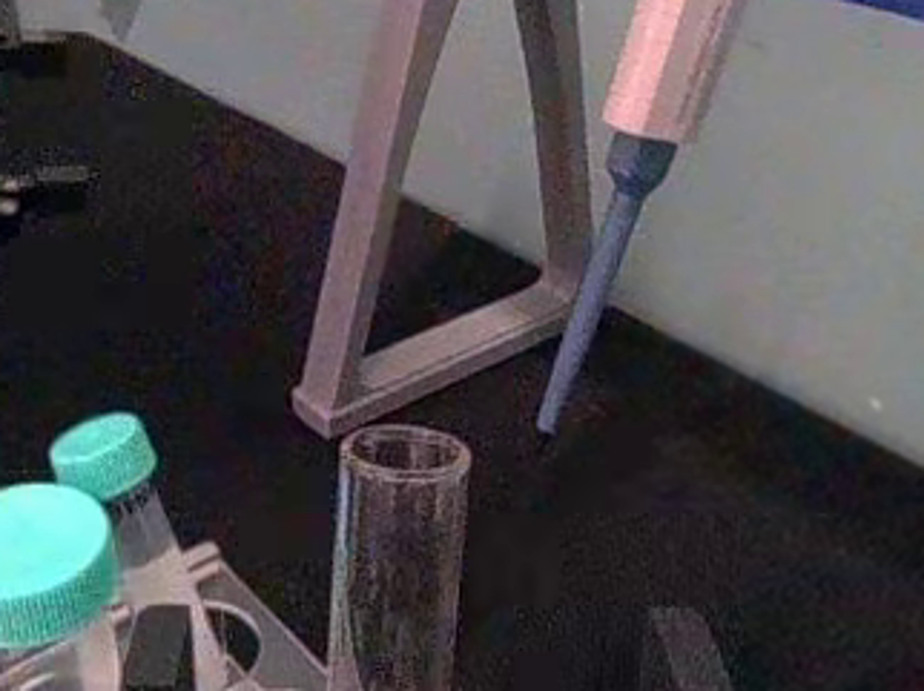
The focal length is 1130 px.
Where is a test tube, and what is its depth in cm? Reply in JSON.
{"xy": [406, 477], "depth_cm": 14.9}
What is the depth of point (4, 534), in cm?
22.5
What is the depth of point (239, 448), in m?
0.46
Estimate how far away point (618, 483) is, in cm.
43.6
